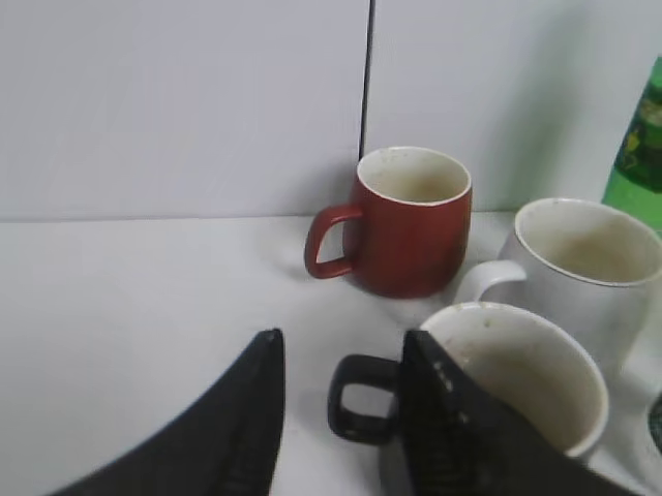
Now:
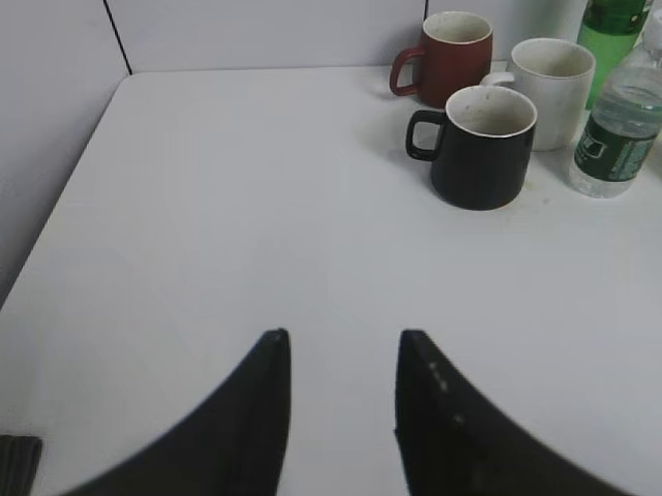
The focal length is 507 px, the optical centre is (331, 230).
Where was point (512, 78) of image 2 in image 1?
[522, 274]
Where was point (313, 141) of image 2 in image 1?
[158, 375]
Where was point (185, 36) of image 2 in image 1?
out of view
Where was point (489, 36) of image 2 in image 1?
[467, 192]
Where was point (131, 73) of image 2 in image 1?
out of view
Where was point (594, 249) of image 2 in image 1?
out of view
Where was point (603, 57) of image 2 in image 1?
[659, 230]
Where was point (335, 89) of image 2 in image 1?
[219, 259]
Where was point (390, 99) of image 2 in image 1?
[308, 282]
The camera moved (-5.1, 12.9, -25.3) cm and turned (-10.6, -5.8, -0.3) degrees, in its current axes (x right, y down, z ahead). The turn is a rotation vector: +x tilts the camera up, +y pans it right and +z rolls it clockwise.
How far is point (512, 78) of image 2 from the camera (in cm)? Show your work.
Same point in image 1: (522, 274)
Lens distortion: small
Without the rotation = (522, 274) rotated by (10.6, 5.8, 0.3) degrees = (583, 181)
Parallax in y = 181 − 78 = 103 px
Pixels from centre = 181 − 230 = -49 px
Depth = (focal length × move down − pixels from centre × move ahead) / parallax = (507 × 12.9 − (-49) × (-25.3)) / 103 = (6540.3 − 1239.7) / 103 = 5300.6 / 103 = 51.5 cm
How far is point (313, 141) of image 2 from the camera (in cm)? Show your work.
Same point in image 1: (158, 375)
Lens distortion: small
Without the rotation = (158, 375) rotated by (10.6, 5.8, 0.3) degrees = (218, 274)
Parallax in y = 274 − 141 = 133 px
Pixels from centre = 274 − 230 = 44 px
Depth = (focal length × move down − pixels from centre × move ahead) / parallax = (507 × 12.9 − 44 × (-25.3)) / 133 = (6540.3 − (-1113.2)) / 133 = 7653.5 / 133 = 57.5 cm
